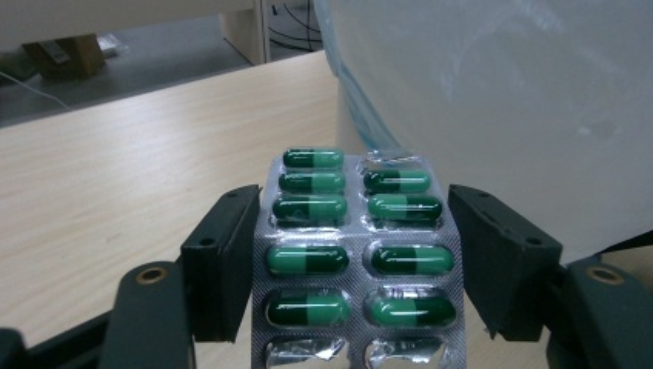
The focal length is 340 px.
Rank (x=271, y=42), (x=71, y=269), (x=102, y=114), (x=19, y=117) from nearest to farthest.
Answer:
1. (x=71, y=269)
2. (x=102, y=114)
3. (x=19, y=117)
4. (x=271, y=42)

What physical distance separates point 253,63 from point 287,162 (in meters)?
1.772

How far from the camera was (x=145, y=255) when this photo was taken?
0.244m

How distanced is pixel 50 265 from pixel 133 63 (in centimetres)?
178.5

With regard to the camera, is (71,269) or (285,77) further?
(285,77)

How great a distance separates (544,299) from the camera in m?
0.069

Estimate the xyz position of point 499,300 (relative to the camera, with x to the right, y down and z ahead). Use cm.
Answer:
(3.9, 2.6, 7.5)

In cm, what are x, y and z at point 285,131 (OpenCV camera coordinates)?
(-4.4, -5.8, 36.0)

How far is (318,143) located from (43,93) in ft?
5.579

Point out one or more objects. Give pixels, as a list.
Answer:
- lined bin [493, 93]

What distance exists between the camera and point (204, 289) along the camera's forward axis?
0.225 feet

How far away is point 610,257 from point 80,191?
1.462 feet

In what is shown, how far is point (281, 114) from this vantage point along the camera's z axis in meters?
0.383

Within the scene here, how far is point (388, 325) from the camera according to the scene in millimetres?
77

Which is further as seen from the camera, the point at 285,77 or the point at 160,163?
the point at 285,77

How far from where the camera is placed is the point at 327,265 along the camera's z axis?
81 mm

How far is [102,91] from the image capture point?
4.905 feet

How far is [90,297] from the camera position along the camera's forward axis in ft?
0.724
